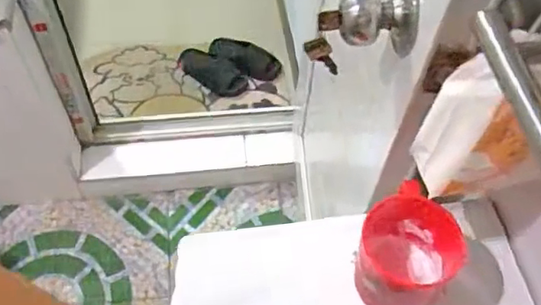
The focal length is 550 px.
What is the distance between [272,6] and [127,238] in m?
0.79

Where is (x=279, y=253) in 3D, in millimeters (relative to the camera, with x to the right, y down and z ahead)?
(7, 107, 605)

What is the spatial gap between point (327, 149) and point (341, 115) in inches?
3.70

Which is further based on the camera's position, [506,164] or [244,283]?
[244,283]

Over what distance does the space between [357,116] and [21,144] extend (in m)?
0.83

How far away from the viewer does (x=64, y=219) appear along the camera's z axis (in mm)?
1379

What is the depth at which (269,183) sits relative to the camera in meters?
1.43

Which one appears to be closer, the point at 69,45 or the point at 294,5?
the point at 69,45

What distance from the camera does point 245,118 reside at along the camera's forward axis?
1438 mm

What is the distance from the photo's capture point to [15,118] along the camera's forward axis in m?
1.26

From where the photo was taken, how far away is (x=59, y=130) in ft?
4.32

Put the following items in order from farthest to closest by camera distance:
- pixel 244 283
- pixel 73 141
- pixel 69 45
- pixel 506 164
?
pixel 73 141, pixel 69 45, pixel 244 283, pixel 506 164

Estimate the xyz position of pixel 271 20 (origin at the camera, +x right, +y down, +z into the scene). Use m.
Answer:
(0.000, -0.406, 1.685)

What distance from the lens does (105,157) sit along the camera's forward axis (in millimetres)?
1387

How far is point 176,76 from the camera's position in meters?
1.75

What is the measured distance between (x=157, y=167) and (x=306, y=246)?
86.1 cm

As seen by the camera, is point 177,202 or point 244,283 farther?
point 177,202

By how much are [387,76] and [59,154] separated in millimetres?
832

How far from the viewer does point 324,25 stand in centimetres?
51.6

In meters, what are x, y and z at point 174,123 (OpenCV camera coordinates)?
(-0.252, -0.077, 1.421)

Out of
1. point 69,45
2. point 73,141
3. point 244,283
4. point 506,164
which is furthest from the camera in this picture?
point 73,141

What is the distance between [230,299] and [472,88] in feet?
1.04

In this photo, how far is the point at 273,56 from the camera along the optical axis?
5.731 feet
